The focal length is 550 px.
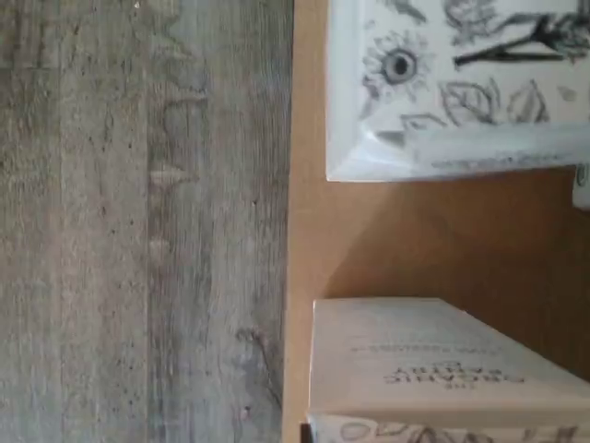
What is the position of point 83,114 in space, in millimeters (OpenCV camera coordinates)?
(-140, -74, 355)

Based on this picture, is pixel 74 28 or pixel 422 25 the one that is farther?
pixel 74 28

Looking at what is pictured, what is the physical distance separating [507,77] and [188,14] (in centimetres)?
29.7

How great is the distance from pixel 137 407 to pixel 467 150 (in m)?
0.32

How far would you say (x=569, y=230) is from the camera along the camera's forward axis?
28.7cm

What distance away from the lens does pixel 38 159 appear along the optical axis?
35.6 centimetres

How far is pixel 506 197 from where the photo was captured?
287mm

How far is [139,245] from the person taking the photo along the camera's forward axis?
360 millimetres

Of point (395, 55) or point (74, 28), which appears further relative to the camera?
point (74, 28)

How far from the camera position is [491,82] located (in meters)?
0.10

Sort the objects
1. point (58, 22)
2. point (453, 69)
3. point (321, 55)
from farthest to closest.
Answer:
point (58, 22)
point (321, 55)
point (453, 69)

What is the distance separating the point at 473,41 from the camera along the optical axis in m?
0.10

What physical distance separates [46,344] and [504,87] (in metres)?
0.34

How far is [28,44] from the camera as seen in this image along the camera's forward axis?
1.158 feet

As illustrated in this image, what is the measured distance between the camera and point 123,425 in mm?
366

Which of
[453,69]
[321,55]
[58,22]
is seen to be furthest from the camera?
[58,22]

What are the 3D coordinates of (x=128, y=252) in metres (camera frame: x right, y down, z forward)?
(-0.113, 0.013, 0.360)

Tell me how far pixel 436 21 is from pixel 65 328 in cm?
32.9

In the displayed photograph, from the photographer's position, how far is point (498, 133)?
10.4 cm

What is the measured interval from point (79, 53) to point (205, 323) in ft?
0.62

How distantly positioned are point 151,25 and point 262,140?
0.328 ft

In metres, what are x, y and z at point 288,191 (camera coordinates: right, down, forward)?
(-0.010, -0.026, 0.361)

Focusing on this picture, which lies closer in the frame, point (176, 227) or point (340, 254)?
point (340, 254)
